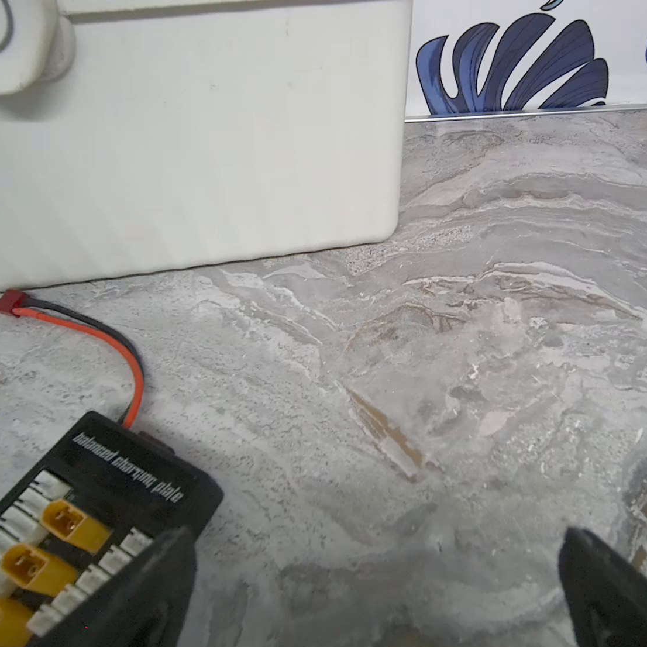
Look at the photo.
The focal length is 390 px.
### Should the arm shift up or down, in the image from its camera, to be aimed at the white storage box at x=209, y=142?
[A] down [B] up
B

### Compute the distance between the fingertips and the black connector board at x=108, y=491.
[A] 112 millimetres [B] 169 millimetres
A

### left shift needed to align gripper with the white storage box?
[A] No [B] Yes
B

